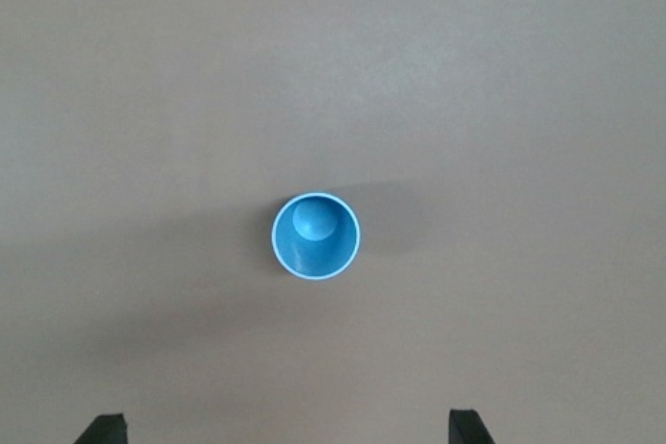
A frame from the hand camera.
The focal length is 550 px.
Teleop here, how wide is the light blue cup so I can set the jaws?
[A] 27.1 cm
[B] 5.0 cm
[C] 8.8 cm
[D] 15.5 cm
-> [C] 8.8 cm
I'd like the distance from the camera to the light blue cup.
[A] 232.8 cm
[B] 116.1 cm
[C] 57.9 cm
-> [C] 57.9 cm
